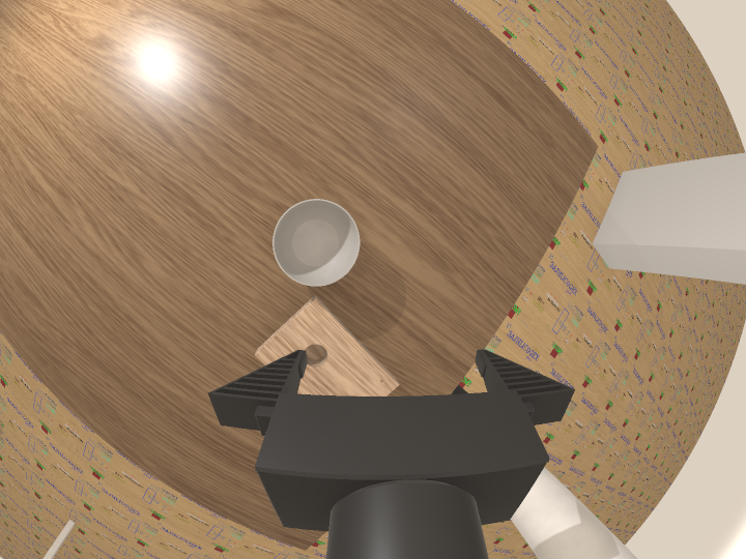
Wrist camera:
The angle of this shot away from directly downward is 12 deg.
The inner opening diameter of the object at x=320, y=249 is 92 mm.
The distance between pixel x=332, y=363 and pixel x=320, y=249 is 138 mm.
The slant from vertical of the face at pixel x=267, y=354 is 90 deg.
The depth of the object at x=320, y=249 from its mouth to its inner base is 38 mm.
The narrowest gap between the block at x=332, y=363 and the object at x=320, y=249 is 18 mm.
